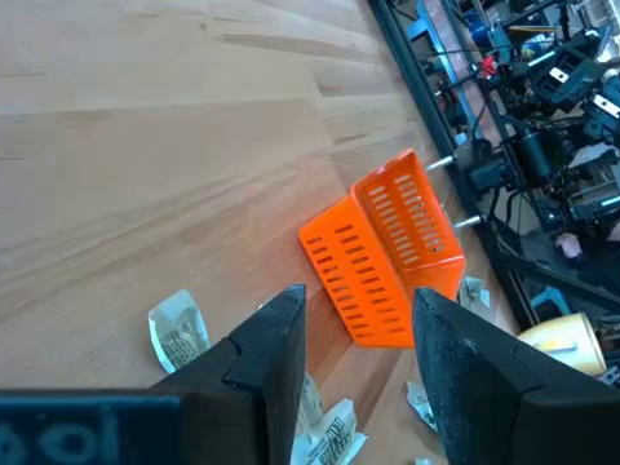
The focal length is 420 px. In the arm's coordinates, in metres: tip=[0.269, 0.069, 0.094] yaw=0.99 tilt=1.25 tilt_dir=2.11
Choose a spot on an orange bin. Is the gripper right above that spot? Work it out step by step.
Orange bin: pixel (377, 243)
Where the gripper would land: (138, 391)
Gap right in the image ≈ 0.083 m
Gap up in the image ≈ 0.094 m
Image right, in the arm's axes = (cos(yaw), sin(yaw)) = (cos(0.99), sin(0.99)) = (0.549, 0.836)
Image up, in the arm's axes = (-sin(yaw), cos(yaw)) = (-0.836, 0.549)
Move = gap right · image right + gap up · image up = 0.083 · (0.549, 0.836) + 0.094 · (-0.836, 0.549) = (-0.033, 0.121) m
Target = tip + move = (0.269, 0.069) + (-0.033, 0.121) = (0.236, 0.190) m
Length of the move = √((-0.033)² + 0.121²) = 0.125 m
Lined up (within 0.02 m)? 0.125 ≥ 0.02, so no
